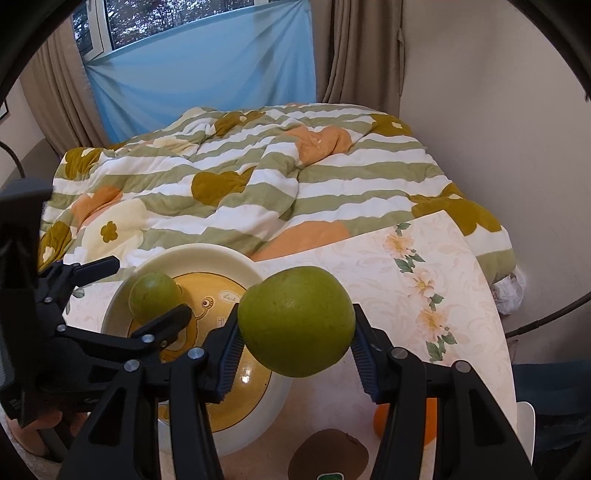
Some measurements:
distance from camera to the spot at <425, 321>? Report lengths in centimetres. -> That's 19.1 cm.
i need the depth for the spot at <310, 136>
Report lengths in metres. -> About 0.673 m.
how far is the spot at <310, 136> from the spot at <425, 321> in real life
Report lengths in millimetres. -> Looks like 662 mm.
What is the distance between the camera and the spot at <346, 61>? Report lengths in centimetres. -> Close to 80.8 cm.
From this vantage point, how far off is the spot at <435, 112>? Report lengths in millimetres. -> It's 693 mm away.
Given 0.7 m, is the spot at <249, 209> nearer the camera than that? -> yes
